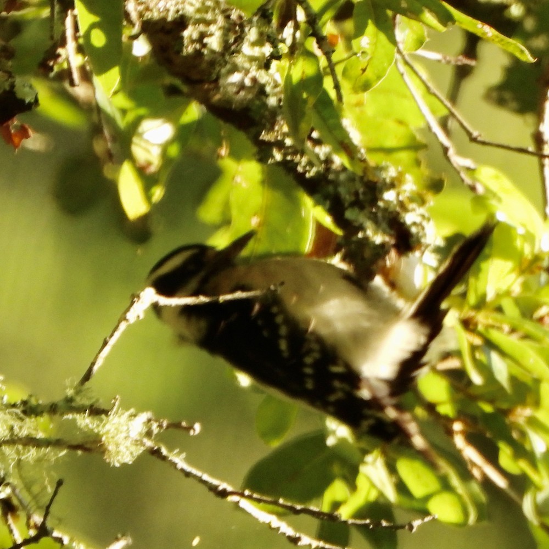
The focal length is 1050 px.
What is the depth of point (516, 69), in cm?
59.0
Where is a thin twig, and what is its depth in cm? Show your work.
Location: (261, 498)
Edges: (146, 451), (411, 532)
Size in pixels = √((411 − 146)² + (532 − 451)²) = 277 px
Actual size ≈ 10.2 cm
Distance = focal length × actual size / size in pixels = 1050 × 10.2 / 277 = 38.7 cm
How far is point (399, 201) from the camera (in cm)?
49.8
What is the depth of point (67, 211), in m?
0.528
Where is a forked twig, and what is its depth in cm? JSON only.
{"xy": [275, 521], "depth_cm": 38.1}
